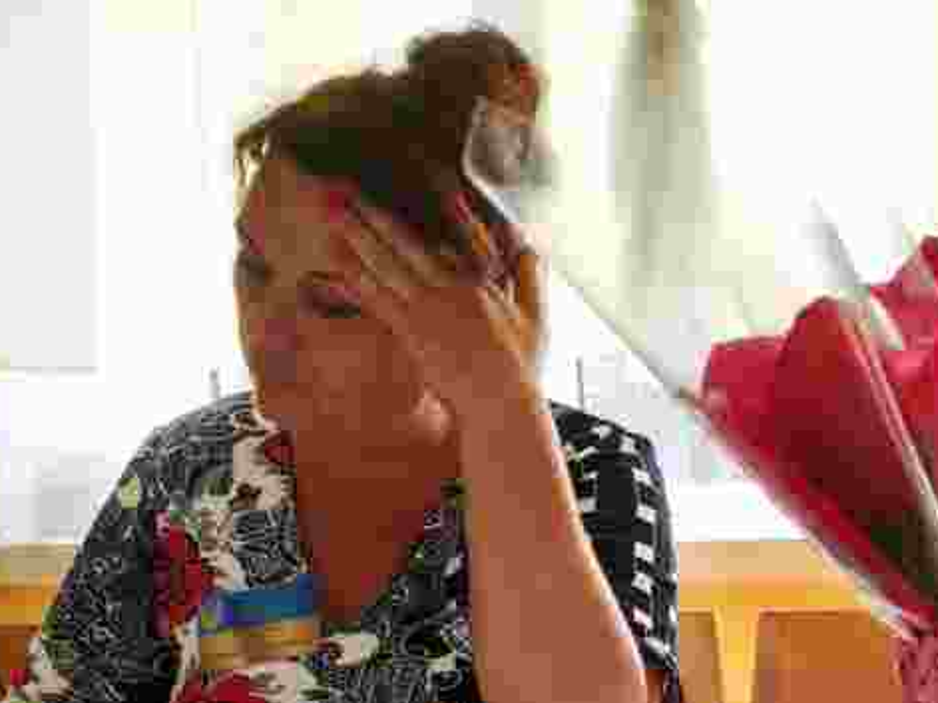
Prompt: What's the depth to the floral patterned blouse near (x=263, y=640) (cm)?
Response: around 147 cm

